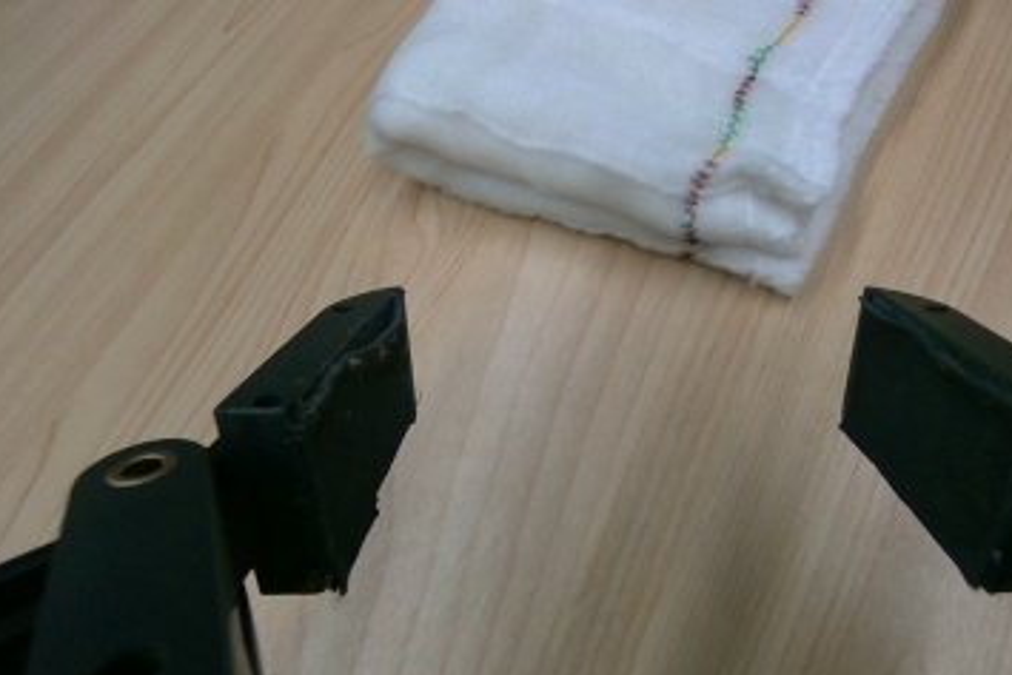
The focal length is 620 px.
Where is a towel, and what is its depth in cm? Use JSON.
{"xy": [657, 121], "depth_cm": 15.7}
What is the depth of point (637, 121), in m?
0.158
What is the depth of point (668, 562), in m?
0.136
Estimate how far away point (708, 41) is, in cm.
16.5
